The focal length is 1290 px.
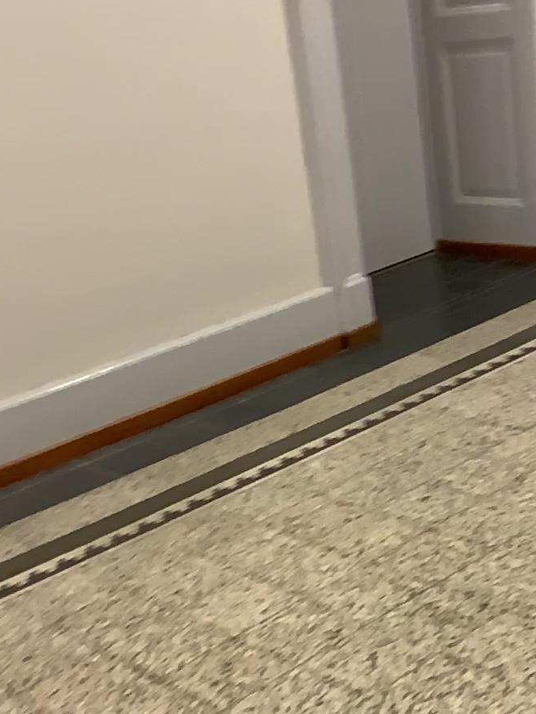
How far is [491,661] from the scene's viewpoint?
242cm

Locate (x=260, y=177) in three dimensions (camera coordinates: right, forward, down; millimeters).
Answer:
(-22, 4307, -584)

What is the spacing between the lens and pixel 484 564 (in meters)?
2.80

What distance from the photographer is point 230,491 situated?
11.1 ft

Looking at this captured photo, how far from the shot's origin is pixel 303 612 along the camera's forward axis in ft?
8.90

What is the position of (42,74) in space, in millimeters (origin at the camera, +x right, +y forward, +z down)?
(-625, 3725, -781)

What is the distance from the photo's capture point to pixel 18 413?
377cm

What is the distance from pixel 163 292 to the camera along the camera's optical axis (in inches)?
161

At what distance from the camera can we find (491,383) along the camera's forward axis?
12.8 ft

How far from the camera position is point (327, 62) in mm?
4395

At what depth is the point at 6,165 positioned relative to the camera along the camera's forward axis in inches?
145

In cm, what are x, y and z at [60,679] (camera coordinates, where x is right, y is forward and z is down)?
(-42, 259, 65)
